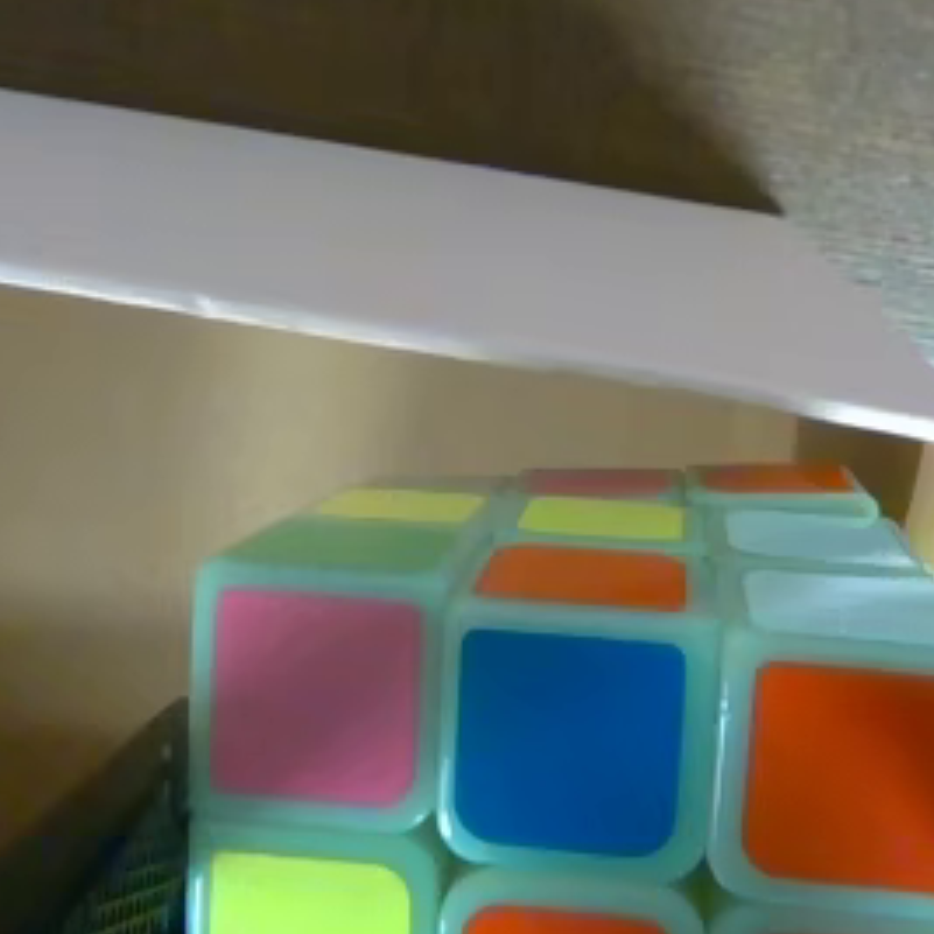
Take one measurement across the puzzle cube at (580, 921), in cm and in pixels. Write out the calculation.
Real size ~ 1.8 cm
Endpoints: (442, 921), (697, 921)
Size in the image = 697 - 442 = 255 px
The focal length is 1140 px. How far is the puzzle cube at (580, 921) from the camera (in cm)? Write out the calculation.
Distance from the camera = focal length * real size / size in the image = 1140 * 1.8 / 255 = 8.0 cm
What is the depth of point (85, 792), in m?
0.075
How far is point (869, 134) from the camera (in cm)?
20.8
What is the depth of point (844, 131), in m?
0.208
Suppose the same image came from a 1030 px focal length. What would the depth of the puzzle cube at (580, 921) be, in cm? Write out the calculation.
Distance from the camera = focal length * real size / size in the image = 1030 * 1.8 / 255 = 7.3 cm
